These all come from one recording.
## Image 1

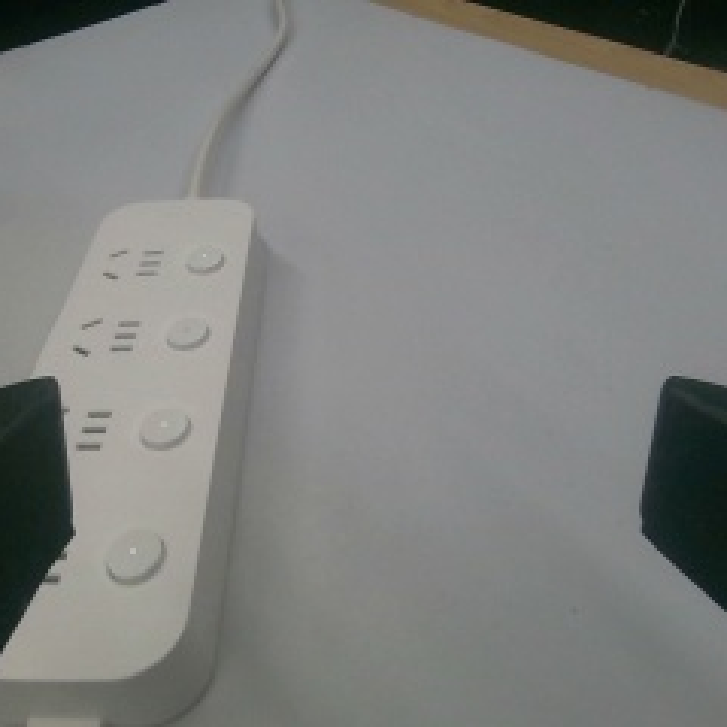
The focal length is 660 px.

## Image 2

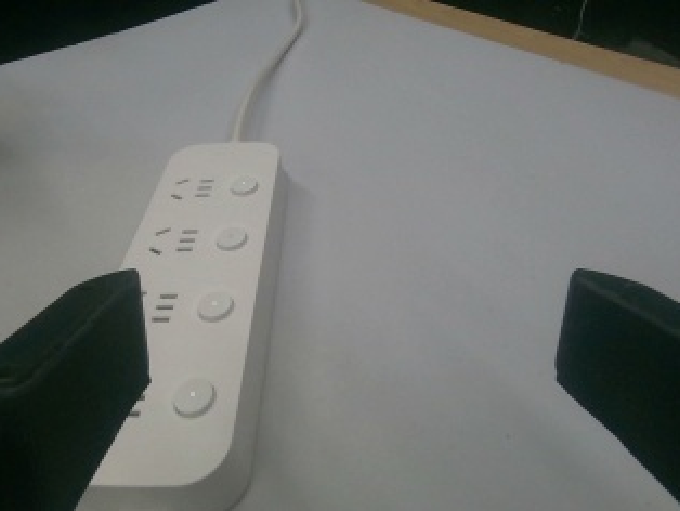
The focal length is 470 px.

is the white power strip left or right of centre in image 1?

Left.

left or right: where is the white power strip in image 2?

Left.

